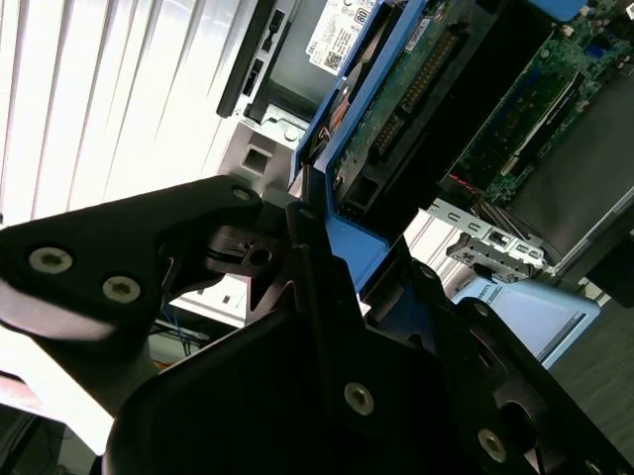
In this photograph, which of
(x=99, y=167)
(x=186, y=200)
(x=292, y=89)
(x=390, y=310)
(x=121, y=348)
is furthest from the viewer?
(x=99, y=167)

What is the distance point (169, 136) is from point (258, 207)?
402mm

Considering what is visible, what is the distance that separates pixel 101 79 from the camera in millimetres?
429

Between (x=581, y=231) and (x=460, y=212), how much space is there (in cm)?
12.8

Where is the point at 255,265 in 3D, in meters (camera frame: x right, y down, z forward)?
(-0.017, 0.009, 0.110)

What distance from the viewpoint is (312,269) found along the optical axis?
0.300 ft

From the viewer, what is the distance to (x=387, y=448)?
66 millimetres

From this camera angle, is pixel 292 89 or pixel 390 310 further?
pixel 292 89

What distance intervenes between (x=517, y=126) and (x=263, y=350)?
1.365ft

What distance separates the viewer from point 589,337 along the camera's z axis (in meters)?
1.827

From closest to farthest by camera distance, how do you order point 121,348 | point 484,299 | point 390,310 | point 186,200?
point 121,348
point 186,200
point 390,310
point 484,299

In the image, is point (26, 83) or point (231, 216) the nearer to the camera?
point (231, 216)

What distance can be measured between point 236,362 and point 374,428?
2.6 centimetres

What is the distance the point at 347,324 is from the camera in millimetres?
82

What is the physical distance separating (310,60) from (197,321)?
1321 mm

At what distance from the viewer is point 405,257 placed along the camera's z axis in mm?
135

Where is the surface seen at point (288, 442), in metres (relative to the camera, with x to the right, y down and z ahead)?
(-0.004, 0.032, 0.061)

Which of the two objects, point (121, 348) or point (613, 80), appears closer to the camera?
point (121, 348)

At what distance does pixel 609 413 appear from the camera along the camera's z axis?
210.5cm

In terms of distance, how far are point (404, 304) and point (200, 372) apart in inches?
2.78

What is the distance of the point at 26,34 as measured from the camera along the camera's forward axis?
406 millimetres

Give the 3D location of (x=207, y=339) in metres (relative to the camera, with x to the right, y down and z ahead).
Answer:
(-0.390, 0.378, 1.409)

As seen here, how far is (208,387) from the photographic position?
6.2 centimetres
